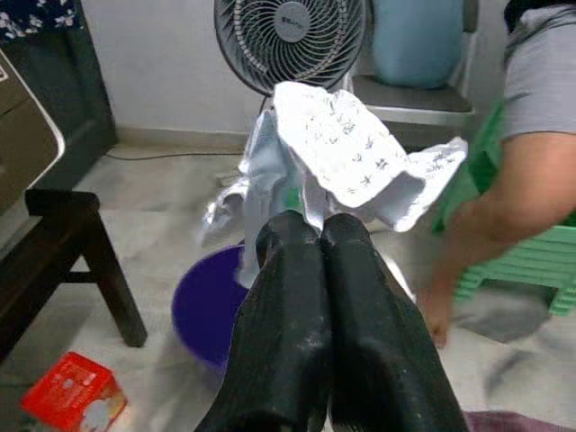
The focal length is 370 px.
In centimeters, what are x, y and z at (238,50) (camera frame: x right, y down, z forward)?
(-8.1, -28.0, 62.7)

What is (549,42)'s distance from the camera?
64.5cm

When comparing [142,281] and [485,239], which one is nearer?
[485,239]

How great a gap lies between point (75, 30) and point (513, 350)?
1550mm

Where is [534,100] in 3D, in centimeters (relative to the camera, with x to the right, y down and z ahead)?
(42.1, -19.4, 61.9)

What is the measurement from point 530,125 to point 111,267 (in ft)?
2.615

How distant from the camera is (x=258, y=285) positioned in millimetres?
72

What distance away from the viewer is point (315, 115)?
12.1 cm

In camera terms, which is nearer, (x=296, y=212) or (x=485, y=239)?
(x=296, y=212)

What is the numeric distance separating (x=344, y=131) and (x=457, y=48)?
127.0cm

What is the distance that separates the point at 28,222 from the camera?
1.881 feet

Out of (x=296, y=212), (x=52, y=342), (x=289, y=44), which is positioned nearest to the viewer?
(x=296, y=212)

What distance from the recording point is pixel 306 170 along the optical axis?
0.110m

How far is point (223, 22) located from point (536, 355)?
3.320 feet

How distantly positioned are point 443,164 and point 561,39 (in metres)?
0.736

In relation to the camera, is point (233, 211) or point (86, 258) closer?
point (233, 211)

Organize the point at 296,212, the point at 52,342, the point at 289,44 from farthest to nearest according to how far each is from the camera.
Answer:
the point at 52,342 > the point at 289,44 > the point at 296,212

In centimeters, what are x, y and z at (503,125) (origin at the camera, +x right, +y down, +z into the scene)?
(40.0, -16.3, 67.0)

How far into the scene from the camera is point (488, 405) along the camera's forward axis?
803mm

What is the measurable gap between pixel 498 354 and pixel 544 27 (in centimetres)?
71.8

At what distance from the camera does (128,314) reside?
0.804 m

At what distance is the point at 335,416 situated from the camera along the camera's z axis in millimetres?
68

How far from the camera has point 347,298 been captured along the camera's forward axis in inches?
2.59
